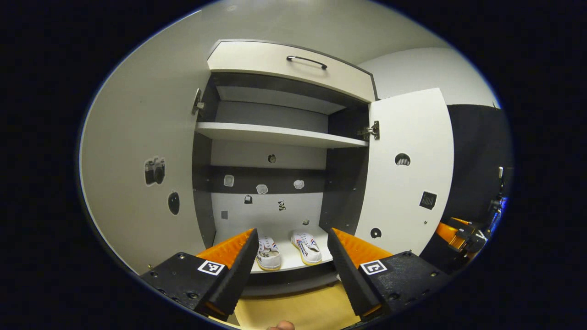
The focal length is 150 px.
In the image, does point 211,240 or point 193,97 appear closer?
point 193,97

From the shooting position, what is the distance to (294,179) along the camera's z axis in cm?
60.3

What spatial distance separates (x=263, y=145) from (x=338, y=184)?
13.14 inches

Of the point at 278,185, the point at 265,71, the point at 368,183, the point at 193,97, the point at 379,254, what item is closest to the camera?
the point at 379,254

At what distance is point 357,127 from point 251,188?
46.8cm

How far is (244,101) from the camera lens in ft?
1.58

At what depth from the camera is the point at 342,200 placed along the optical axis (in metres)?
0.51

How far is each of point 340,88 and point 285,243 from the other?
0.65 m

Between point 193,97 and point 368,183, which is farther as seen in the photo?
point 368,183

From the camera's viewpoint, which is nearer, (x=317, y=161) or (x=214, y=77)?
(x=214, y=77)

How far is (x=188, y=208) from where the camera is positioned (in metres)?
0.23

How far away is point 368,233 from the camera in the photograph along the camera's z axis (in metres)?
0.37

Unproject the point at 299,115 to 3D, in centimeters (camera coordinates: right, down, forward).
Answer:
(2.6, -23.8, 57.5)

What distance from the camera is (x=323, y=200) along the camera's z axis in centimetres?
63.8

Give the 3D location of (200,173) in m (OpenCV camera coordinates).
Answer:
(-0.256, 0.021, 0.347)

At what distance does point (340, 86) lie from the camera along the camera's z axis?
0.35 metres

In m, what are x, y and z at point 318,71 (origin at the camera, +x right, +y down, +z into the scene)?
(0.072, -0.302, 0.328)

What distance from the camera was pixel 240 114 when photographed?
1.636 feet

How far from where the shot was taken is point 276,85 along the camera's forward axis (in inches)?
13.66

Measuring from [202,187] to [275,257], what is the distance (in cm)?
32.8

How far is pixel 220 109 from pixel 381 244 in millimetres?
747

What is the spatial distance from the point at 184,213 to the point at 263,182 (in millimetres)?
365

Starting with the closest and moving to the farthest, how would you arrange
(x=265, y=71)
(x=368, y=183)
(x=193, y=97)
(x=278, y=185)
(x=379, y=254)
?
(x=379, y=254) < (x=193, y=97) < (x=265, y=71) < (x=368, y=183) < (x=278, y=185)
